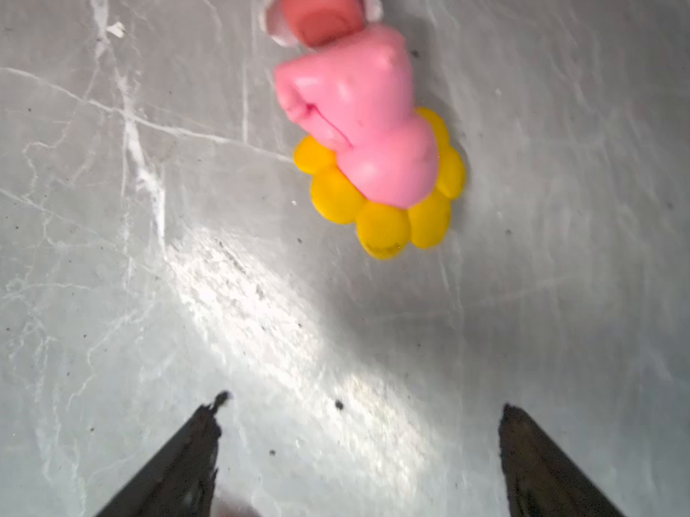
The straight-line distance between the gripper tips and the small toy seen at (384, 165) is 7 cm.
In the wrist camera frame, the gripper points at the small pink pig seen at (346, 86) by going up.
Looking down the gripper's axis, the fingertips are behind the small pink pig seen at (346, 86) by 5 cm.
